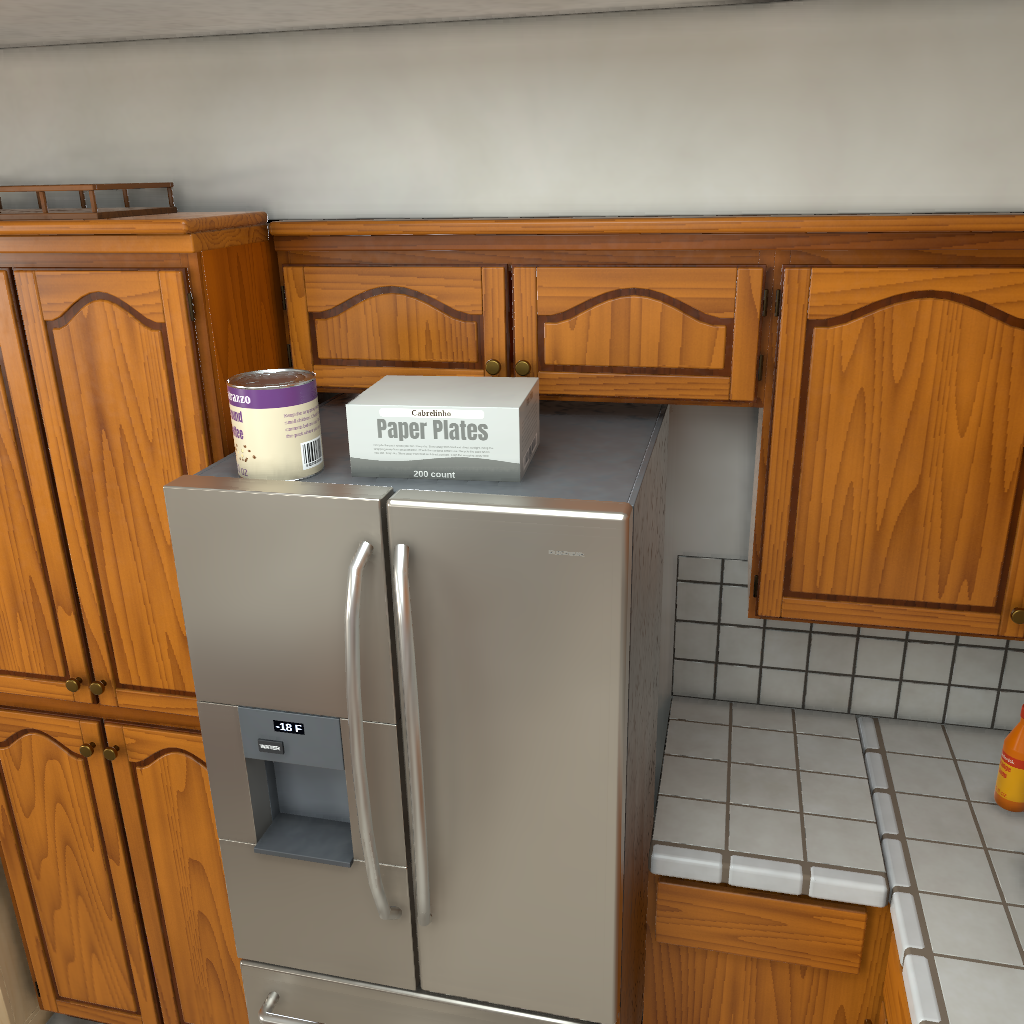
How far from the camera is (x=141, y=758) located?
2109 mm

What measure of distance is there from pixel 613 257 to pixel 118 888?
1895mm

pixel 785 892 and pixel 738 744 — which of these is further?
pixel 738 744

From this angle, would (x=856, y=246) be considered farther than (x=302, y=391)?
Yes

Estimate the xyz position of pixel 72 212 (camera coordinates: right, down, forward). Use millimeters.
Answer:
(-812, -553, 1713)

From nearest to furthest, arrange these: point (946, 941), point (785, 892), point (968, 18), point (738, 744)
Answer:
point (968, 18) → point (946, 941) → point (785, 892) → point (738, 744)

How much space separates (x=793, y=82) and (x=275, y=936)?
6.218 feet

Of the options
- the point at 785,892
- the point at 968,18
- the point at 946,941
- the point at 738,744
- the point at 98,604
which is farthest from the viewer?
the point at 738,744

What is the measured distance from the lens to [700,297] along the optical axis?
1.760 m

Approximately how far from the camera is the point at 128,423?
181.2 centimetres

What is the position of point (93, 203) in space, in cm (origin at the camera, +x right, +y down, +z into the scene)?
(-76.0, -56.0, 168.3)

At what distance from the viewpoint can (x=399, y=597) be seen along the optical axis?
4.823ft

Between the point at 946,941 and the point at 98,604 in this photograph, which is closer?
the point at 946,941

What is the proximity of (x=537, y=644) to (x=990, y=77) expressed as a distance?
120.7 cm

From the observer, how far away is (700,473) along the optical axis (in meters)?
2.227

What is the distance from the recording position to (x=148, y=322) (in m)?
1.733

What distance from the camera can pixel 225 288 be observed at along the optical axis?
1.780m

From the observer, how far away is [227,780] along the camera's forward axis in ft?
5.779

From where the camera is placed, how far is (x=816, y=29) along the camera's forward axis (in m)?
1.581

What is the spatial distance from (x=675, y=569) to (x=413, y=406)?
3.316ft

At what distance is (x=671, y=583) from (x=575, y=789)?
2.840ft

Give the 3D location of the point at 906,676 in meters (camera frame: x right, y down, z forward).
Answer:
(0.968, 0.403, 2.273)

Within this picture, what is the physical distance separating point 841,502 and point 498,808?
0.887m
